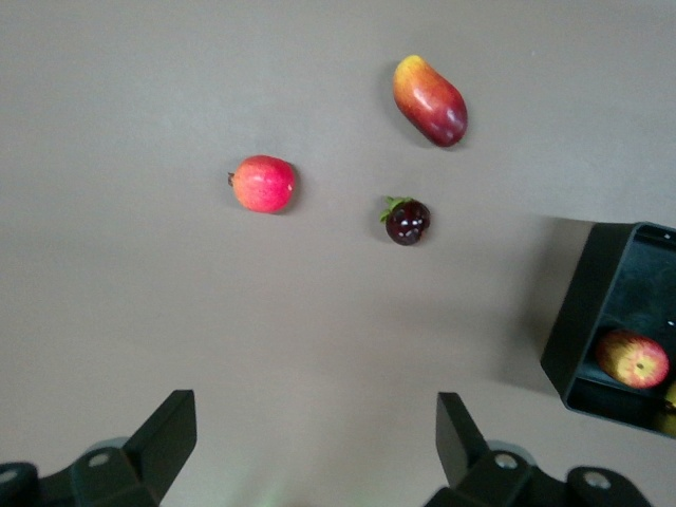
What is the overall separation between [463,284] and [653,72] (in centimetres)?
36.0

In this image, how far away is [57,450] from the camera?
2.302 ft

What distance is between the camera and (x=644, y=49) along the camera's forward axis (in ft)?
1.683

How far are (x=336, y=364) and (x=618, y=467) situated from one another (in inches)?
18.13

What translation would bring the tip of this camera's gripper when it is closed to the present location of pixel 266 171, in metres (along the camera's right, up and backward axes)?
(-0.083, 0.171, -0.349)

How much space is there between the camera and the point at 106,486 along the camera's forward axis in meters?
0.092

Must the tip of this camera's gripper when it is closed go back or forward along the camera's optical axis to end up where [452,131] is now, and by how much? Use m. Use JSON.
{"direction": "forward", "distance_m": 0.340}

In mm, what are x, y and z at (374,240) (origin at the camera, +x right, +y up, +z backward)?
(47, 25, -587)

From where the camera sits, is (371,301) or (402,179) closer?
(402,179)

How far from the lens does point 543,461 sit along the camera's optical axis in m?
0.630

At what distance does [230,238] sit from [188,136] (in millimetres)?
156

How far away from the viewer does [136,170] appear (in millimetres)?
598

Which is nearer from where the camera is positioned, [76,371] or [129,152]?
[129,152]

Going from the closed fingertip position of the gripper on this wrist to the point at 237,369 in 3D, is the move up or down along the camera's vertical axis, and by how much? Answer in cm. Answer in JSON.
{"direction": "down", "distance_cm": 11.3}

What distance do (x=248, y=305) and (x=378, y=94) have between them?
1.171ft

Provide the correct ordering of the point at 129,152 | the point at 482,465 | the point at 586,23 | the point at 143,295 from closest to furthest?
the point at 482,465, the point at 586,23, the point at 129,152, the point at 143,295

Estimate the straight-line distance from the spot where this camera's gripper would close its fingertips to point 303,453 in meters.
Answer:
0.562

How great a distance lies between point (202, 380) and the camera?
65.3cm

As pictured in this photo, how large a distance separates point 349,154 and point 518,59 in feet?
0.822

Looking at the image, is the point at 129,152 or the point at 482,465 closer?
the point at 482,465

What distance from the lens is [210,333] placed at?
636mm

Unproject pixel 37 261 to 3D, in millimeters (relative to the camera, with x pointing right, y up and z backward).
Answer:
(-478, -5, -638)

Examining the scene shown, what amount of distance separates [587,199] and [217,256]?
53.0cm

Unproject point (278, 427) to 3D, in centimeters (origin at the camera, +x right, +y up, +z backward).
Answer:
(-10.2, -27.2, -65.7)

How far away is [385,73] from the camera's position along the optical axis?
545 millimetres

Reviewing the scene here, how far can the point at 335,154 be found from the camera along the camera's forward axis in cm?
57.0

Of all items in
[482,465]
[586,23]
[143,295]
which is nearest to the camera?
[482,465]
